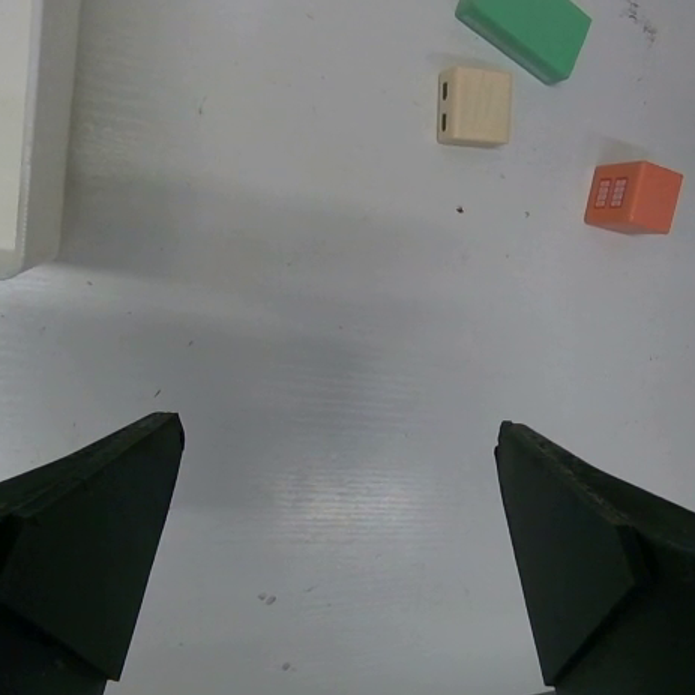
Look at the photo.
> Two claims: the beige block at (473, 93) is to the left of the orange-red cube at (634, 198), or the beige block at (473, 93) is to the right of the orange-red cube at (634, 198), from the camera's view. Which direction appears in the true claim: left or right?
left
> If the arm on the image's left takes whichever of the two is further left, which does it take, the orange-red cube at (634, 198) or the beige block at (473, 93)?
the beige block
